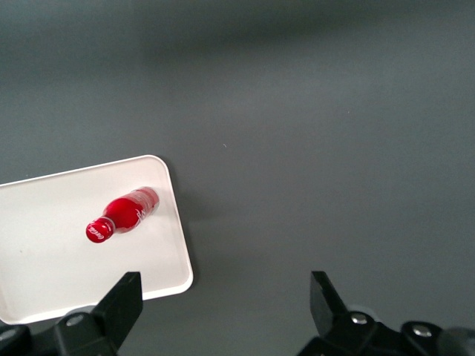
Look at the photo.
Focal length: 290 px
Question: how far r the fingers from the coke bottle at (x=121, y=214)
A: 16 centimetres B: 28 centimetres
Answer: B

